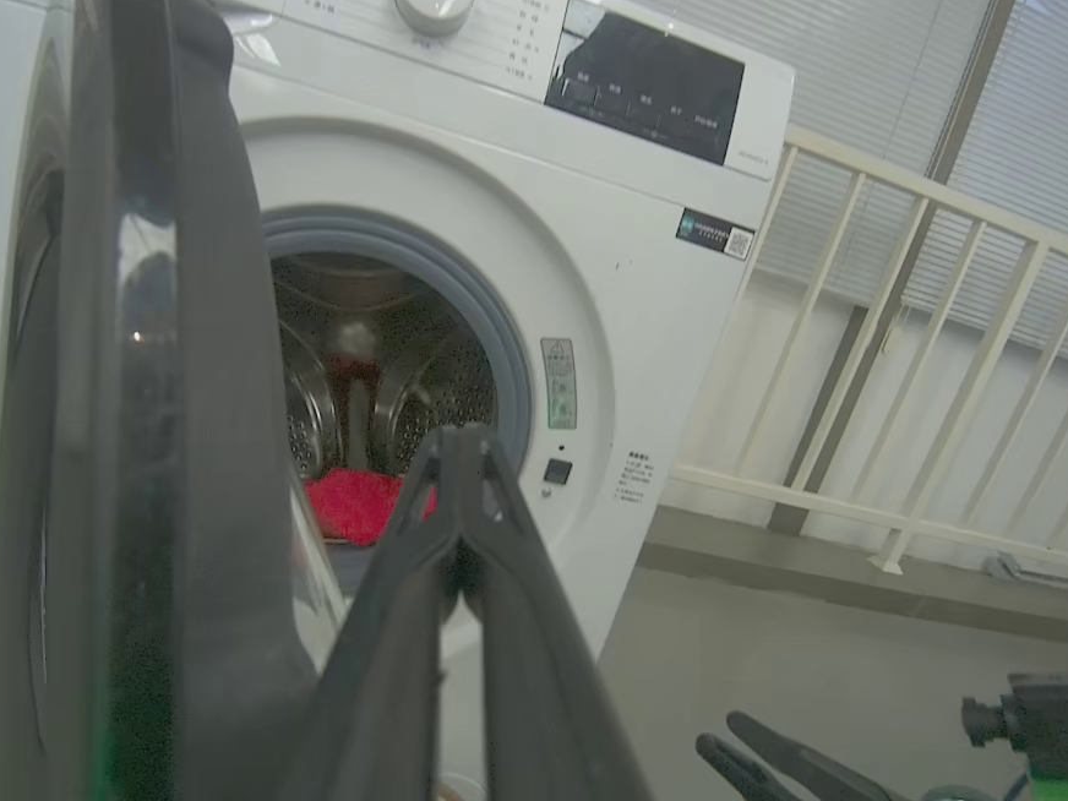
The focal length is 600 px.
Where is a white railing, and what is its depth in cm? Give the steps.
Position in the image: (864, 505)
Edges: (945, 540), (1067, 236)
Size in pixels = sqrt((1067 - 945)**2 + (540 - 236)**2) = 328 px
Physical size ~ 81.1 cm
Distance from the camera = focal length * physical size / size in pixels = 600 * 81.1 / 328 = 148.4 cm
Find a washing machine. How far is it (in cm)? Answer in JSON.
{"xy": [488, 141], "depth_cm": 42.6}
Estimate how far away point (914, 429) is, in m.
1.543
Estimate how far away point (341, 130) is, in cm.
42.1
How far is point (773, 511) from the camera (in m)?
1.611
